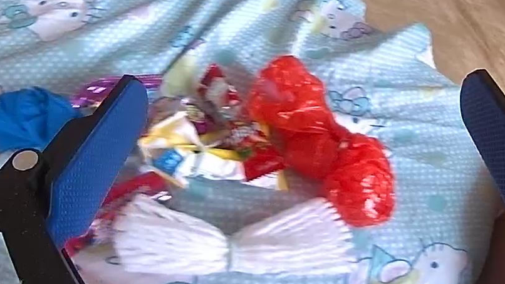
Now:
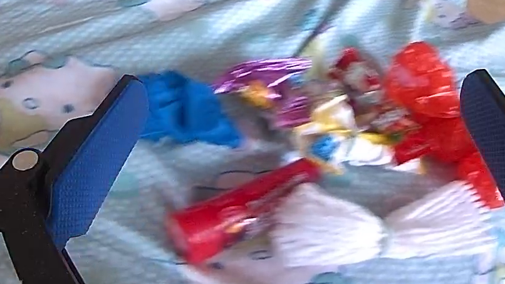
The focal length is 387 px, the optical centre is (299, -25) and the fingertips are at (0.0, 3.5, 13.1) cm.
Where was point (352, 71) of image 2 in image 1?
[214, 87]
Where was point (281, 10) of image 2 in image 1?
[158, 28]
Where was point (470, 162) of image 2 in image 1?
[334, 178]
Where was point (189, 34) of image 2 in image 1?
[66, 52]
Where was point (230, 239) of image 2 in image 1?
[79, 243]
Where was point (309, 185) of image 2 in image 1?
[147, 197]
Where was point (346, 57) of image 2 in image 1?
[210, 73]
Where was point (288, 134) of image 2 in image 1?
[141, 148]
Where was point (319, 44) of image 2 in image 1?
[189, 60]
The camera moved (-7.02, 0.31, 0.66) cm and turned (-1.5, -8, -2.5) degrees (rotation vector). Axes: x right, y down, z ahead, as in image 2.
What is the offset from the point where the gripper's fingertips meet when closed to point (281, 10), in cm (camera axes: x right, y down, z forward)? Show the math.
In image 1: (158, 28)
Lens distortion: too large to triangulate
Depth by eye ≈ 35.4 cm
Right of the camera = (x - centre x) · depth / focal length = (281 - 299) · 35.4 / 387 = -1.6 cm
Down from the camera = (y - centre y) · depth / focal length = (10 - (-25)) · 35.4 / 387 = 3.2 cm
Offset = (right, down, depth) - fingertips = (-1.6, 3.2, 35.4) - (0.0, 3.5, 13.1) = (-1.6, -0.3, 22.3) cm
Between the fingers? no
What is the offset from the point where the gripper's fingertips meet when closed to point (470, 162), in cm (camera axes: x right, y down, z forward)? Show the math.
In image 1: (334, 178)
Lens distortion: too large to triangulate
Depth by eye ≈ 23.1 cm
Right of the camera ≈ 12.2 cm
Down from the camera ≈ 13.2 cm
Offset = (right, down, depth) - fingertips = (12.2, 13.2, 23.1) - (0.0, 3.5, 13.1) = (12.2, 9.7, 10.0) cm
Between the fingers? no
